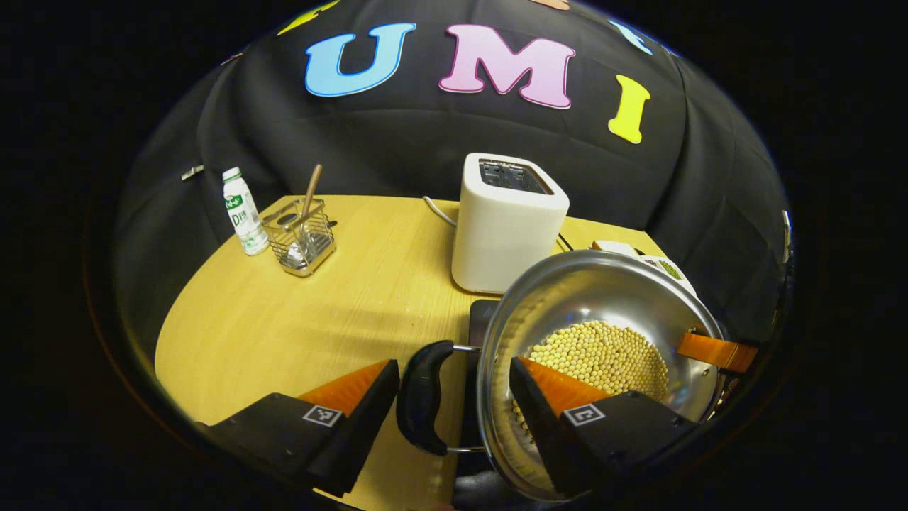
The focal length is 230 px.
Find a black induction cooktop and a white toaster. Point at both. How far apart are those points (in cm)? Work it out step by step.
Black induction cooktop: at (481, 316), depth: about 22.1 cm
White toaster: at (507, 219), depth: about 22.8 cm
Gap across the image: about 11.5 cm
Depth gap = 22.8 - 22.1 = 0.7 cm
Total distance = sqrt(gap across the image^2 + depth gap^2) = sqrt(11.5^2 + 0.7^2) = 11.5 cm
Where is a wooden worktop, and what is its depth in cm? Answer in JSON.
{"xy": [284, 320], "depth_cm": 24.3}
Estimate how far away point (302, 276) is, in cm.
31.3
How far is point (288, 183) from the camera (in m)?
0.554
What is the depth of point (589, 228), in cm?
49.7
